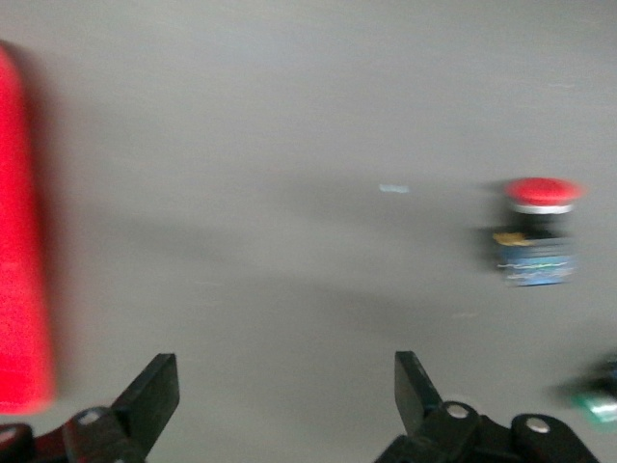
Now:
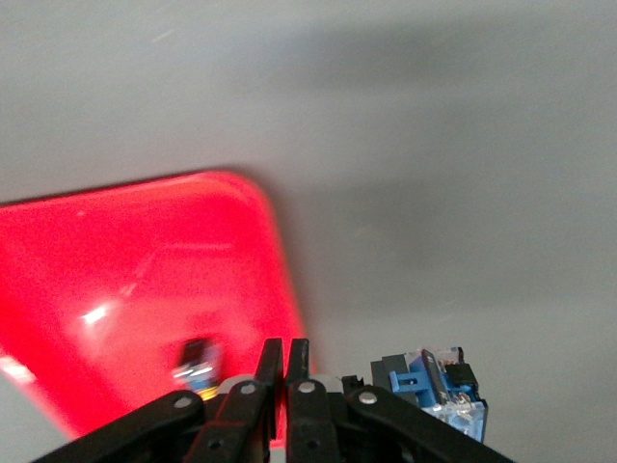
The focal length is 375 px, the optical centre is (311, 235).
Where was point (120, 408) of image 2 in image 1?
out of view
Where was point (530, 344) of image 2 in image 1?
[293, 366]
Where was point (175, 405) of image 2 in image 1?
on the gripper
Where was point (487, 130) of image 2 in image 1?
[253, 93]
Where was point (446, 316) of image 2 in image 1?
[205, 299]
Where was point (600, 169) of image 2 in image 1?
[358, 173]
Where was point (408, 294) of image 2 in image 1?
[166, 256]
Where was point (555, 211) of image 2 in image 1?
[317, 207]
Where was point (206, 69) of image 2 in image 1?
out of view
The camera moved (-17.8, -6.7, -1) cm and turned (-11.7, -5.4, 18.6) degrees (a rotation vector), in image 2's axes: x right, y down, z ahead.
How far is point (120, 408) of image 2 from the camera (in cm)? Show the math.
Match in image 1: out of view, so can't triangulate
Estimated depth ~ 41.9 cm
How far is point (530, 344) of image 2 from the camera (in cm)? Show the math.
Match in image 1: (293, 366)
Lens distortion: small
With the camera's turn undone = (293, 366) rotated by (11.7, 5.4, -18.6) degrees = (357, 280)
Parallax in x = 357 - 530 = -173 px
Pixels from centre = 357 - 311 = 46 px
Depth = (focal length * move right - pixels from centre * move ahead) / parallax = (375 * (-17.8) - 46 * (-1)) / (-173) = (-6675 - (-46)) / (-173) = -6629 / (-173) = 38.3 cm
